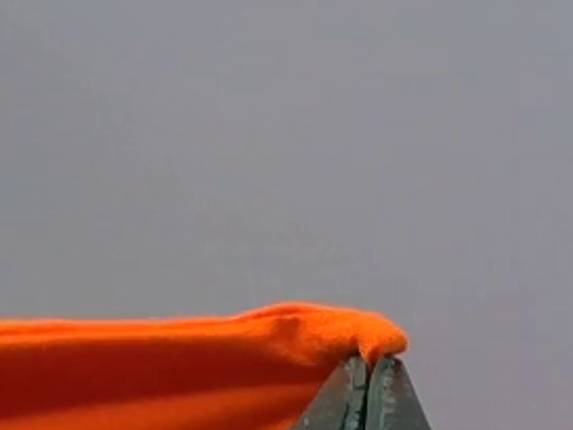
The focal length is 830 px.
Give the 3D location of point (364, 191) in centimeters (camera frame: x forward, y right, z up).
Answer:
(80.2, 7.6, 2.2)

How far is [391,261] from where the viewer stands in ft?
2.696

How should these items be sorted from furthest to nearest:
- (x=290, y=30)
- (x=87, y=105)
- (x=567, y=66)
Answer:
(x=87, y=105) → (x=290, y=30) → (x=567, y=66)

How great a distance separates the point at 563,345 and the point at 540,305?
51 mm

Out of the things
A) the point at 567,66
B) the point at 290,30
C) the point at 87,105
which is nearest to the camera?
the point at 567,66

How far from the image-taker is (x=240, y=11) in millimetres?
769

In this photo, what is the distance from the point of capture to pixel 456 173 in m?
0.771

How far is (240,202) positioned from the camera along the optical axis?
840 mm

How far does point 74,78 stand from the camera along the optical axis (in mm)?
836

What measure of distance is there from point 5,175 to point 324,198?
13.17 inches

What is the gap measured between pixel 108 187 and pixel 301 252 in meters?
0.206

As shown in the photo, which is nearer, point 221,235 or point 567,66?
point 567,66

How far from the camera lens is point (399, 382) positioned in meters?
0.125

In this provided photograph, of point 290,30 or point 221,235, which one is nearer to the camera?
point 290,30

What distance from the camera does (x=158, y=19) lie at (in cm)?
79.2

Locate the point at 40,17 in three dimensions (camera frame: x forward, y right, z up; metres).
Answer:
(0.821, -0.226, 0.183)

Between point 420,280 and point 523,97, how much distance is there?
210mm

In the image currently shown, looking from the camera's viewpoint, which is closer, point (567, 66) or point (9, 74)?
point (567, 66)

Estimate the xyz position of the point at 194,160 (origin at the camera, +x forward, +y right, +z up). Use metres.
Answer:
(0.836, -0.088, 0.052)

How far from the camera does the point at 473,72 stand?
0.732m

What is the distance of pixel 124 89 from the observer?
0.827 m

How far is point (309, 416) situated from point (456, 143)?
0.674 metres

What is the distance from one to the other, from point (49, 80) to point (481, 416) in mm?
555
